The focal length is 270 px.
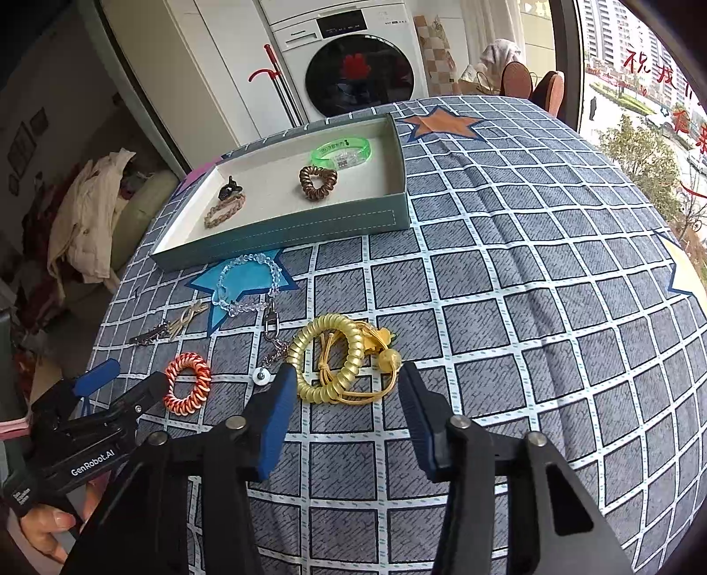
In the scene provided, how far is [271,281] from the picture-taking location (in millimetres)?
217

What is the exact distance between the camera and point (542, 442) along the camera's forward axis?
5.9cm

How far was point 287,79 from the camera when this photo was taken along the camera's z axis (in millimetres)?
902

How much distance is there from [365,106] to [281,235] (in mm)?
1189

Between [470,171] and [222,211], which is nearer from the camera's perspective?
[470,171]

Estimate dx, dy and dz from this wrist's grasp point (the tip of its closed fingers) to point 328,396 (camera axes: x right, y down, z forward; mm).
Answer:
(-11, 16, 16)

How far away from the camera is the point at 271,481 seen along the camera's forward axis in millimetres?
130

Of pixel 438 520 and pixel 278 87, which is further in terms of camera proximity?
pixel 278 87

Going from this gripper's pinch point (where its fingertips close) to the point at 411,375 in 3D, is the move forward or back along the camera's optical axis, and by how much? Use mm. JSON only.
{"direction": "back", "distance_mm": 26}

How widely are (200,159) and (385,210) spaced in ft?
3.708

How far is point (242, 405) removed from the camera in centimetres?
16.3

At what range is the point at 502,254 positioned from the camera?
17.2 cm

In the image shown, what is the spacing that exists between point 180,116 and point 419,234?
1134 mm

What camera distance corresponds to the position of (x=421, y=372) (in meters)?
0.147

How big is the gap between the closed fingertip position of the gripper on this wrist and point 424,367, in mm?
48

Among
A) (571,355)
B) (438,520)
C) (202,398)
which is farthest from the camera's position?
(202,398)

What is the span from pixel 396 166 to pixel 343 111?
1.099 metres

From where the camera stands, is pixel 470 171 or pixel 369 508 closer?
pixel 369 508

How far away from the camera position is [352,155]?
0.279 m

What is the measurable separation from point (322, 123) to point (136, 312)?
430 millimetres

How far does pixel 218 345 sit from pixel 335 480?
0.439 ft

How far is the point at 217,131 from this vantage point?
0.844 m

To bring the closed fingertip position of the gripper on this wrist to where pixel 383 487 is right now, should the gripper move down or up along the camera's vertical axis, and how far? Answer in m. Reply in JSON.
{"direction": "down", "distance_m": 0.060}

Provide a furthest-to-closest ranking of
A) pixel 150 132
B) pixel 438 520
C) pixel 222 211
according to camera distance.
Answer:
pixel 150 132 → pixel 222 211 → pixel 438 520

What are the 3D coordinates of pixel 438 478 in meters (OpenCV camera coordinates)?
(0.026, 0.050, 0.062)

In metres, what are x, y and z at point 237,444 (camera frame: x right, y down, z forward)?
(-0.031, 0.041, 0.066)

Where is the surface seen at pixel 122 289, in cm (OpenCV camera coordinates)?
(-34.8, -2.0, 31.6)
